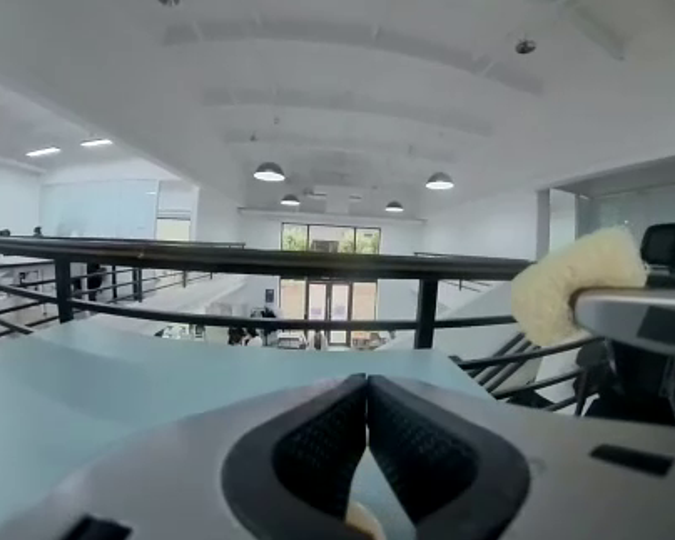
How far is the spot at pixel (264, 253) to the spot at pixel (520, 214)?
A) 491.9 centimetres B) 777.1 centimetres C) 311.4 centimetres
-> A
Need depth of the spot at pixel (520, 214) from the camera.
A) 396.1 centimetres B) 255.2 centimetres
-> A
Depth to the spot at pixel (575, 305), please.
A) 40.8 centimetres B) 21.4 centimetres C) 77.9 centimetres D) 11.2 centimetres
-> D
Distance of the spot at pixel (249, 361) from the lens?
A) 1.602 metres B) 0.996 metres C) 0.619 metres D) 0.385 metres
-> C
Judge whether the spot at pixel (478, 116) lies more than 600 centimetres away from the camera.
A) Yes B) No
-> B
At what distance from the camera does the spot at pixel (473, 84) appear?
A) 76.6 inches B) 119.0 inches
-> B
